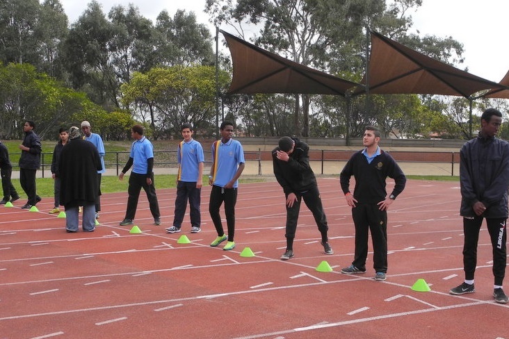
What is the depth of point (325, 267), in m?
6.246
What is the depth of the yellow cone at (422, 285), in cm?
537.9
